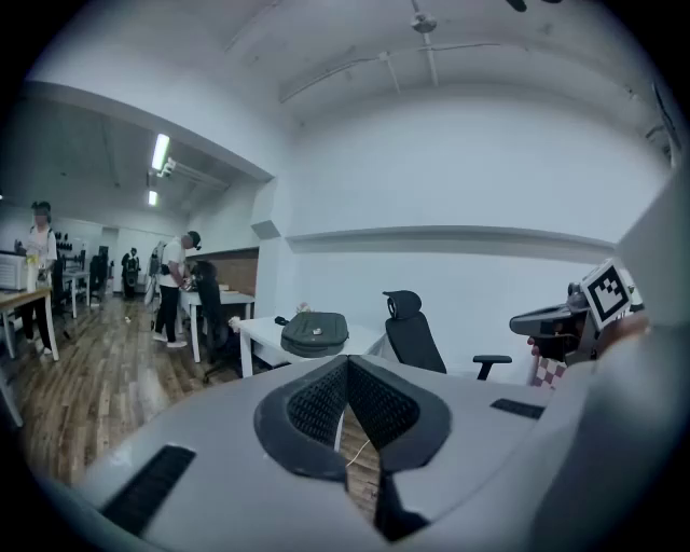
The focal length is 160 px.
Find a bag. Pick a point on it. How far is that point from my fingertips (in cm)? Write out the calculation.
Where the fingertips would meet: at (357, 350), depth ≈ 11.0 cm
Bag: at (300, 342), depth ≈ 61.6 cm
Ahead = object depth − fingertip depth = 61.6 − 11.0 = 50.6 cm
Right of the fingertips ≈ -19.4 cm
Down from the fingertips ≈ 21.7 cm
Distance = √(ahead² + right² + down²) = √(50.6² + (-19.4)² + 21.7²) = 58.4 cm
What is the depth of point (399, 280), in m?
1.19
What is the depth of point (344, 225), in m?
1.27
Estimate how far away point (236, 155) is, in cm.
111.3
